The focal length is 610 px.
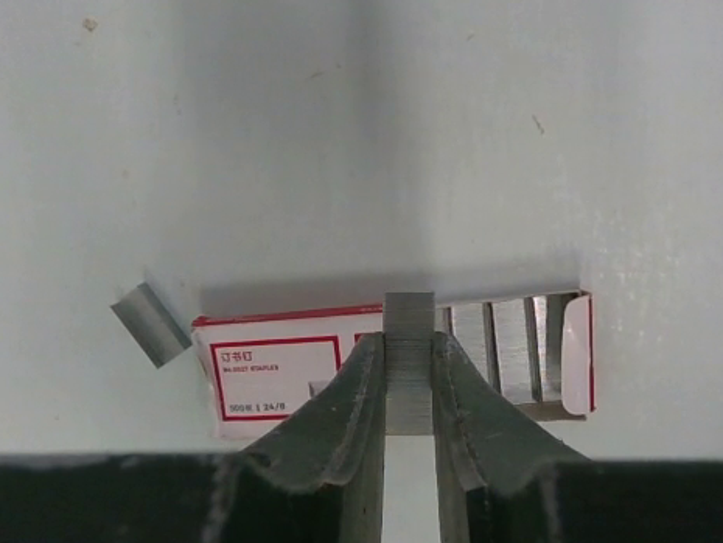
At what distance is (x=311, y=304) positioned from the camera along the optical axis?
20.8 centimetres

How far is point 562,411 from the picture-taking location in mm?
196

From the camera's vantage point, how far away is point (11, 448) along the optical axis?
0.237 m

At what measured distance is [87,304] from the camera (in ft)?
0.730

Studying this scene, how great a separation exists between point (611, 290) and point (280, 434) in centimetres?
13.8

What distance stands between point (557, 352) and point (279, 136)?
115mm

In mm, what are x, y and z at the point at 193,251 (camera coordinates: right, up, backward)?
(-57, 7, -212)

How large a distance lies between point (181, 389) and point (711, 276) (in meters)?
0.183

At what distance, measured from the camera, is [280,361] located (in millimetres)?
203

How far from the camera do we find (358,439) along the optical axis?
85mm

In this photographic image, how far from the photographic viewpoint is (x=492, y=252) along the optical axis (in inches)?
7.65

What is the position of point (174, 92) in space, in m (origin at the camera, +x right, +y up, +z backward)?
(-0.061, 0.058, -0.205)

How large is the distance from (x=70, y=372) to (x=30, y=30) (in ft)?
0.386

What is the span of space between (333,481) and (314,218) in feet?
0.470

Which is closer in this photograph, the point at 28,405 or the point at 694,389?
the point at 694,389

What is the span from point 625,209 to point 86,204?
18.0 centimetres

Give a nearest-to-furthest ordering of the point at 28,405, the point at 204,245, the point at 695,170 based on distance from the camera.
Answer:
the point at 695,170
the point at 204,245
the point at 28,405

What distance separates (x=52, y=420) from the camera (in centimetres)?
23.2

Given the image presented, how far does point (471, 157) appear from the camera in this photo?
0.191 m

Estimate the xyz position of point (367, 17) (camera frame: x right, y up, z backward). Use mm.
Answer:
(2, 79, -190)

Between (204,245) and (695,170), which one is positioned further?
(204,245)

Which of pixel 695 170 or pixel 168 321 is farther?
pixel 168 321

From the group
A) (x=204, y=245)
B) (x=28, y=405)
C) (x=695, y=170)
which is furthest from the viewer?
(x=28, y=405)
